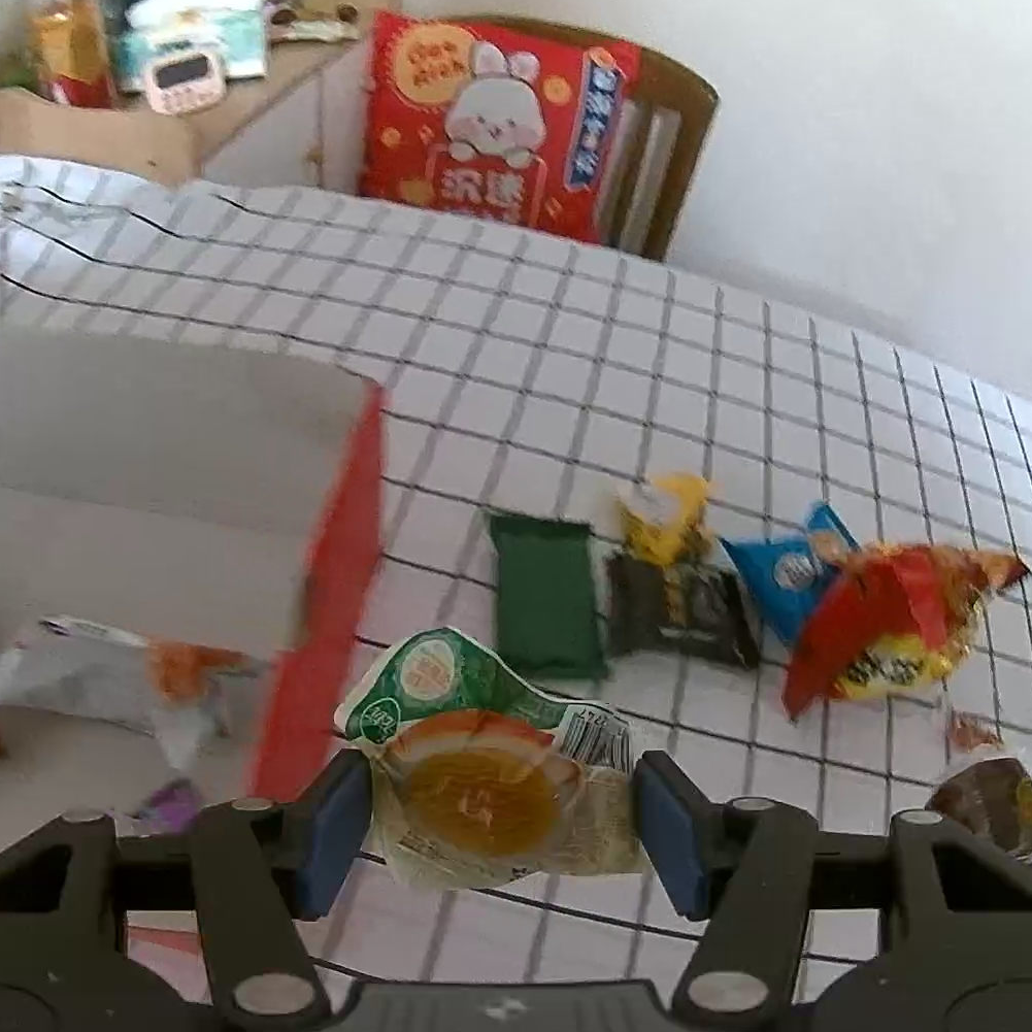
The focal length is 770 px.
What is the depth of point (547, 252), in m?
0.536
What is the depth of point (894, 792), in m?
0.324
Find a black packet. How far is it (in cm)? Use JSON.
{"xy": [685, 608], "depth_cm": 33.4}
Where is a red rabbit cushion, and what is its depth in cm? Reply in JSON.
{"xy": [485, 120], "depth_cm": 87.1}
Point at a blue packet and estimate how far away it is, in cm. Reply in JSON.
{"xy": [788, 576], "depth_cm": 34.7}
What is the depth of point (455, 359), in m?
0.455
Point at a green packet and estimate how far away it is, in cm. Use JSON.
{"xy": [501, 780], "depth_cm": 12.7}
